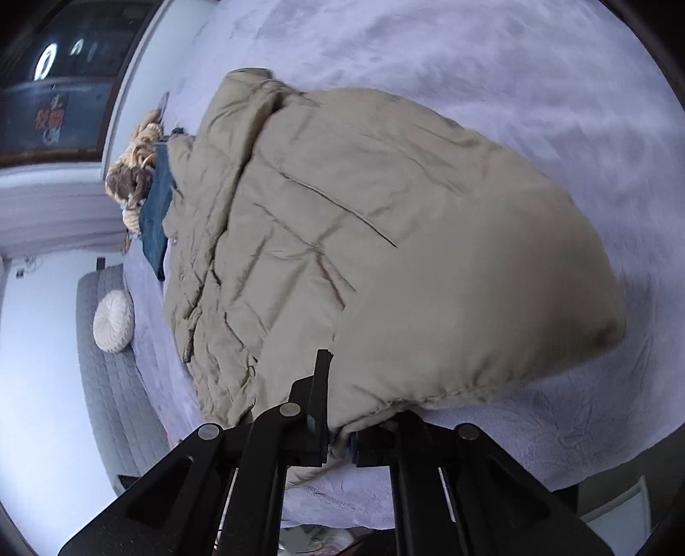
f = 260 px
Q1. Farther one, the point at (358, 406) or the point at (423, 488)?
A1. the point at (358, 406)

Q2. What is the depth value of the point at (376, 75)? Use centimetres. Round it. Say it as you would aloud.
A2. seventeen centimetres

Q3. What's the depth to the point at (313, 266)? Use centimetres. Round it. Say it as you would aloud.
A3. nineteen centimetres

